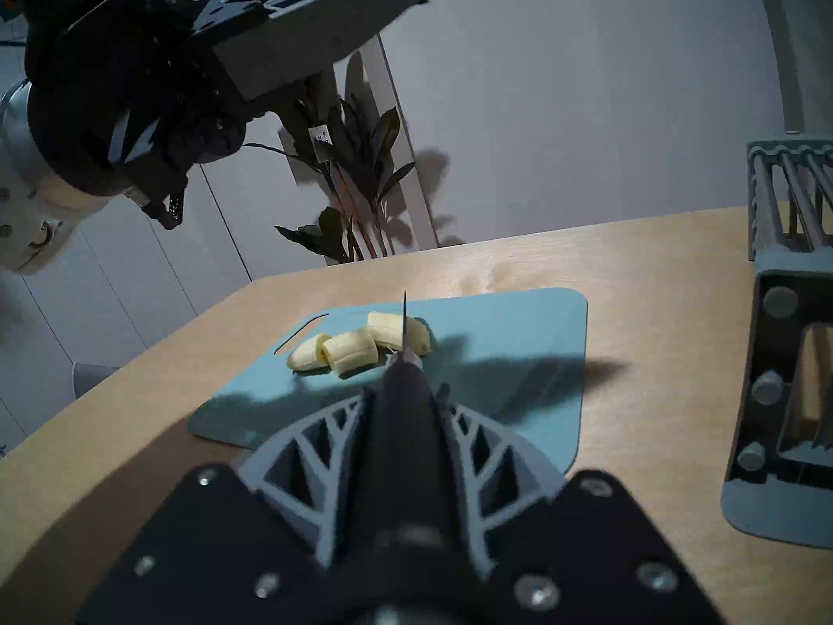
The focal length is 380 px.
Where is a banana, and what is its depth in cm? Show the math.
Position in the image: (353, 351)
Edges: (327, 360), (375, 342)
Apparent span = √((375 − 327)² + (360 − 342)²) = 51 px
True span ≈ 3.6 cm
Distance = focal length × true span ÷ apparent span = 380 × 3.6 ÷ 51 = 26.8 cm
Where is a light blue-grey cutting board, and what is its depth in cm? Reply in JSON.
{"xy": [507, 351], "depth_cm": 25.2}
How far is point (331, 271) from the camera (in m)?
0.567
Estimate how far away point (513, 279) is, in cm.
34.8
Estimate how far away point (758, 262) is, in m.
0.097
